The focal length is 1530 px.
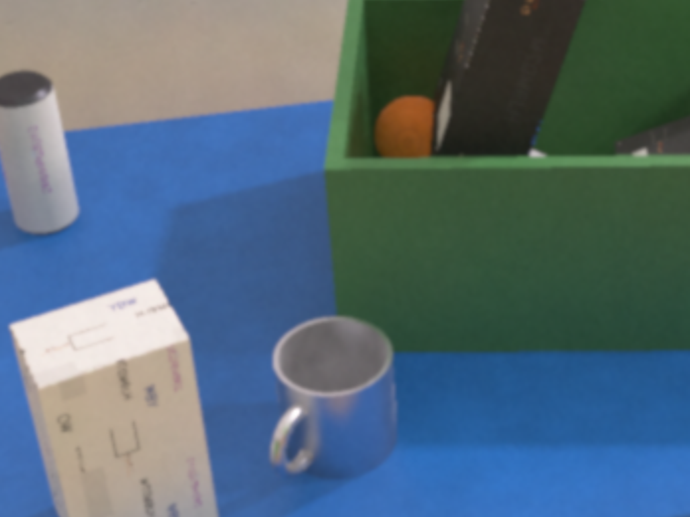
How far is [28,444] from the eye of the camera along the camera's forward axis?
1114 millimetres

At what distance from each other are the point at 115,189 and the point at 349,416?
423 millimetres

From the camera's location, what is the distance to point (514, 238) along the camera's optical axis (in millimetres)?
1091

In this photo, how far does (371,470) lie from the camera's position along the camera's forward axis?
1.07m

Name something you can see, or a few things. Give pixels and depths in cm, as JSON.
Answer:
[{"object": "box", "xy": [117, 420], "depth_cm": 95.8}, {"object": "mug", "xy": [334, 420], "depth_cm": 103.2}]

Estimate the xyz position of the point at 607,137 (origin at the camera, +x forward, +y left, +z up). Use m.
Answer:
(1.325, -0.229, 0.106)

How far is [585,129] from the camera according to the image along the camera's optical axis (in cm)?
132.2

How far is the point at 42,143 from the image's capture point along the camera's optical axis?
4.130 feet

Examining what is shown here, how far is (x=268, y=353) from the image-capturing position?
1175 millimetres

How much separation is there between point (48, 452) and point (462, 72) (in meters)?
0.38

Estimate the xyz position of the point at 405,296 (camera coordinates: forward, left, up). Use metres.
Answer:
(1.131, -0.045, -0.028)

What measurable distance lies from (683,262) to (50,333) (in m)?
0.45

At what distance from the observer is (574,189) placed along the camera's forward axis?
106.1 cm

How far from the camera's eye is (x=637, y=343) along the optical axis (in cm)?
114.4
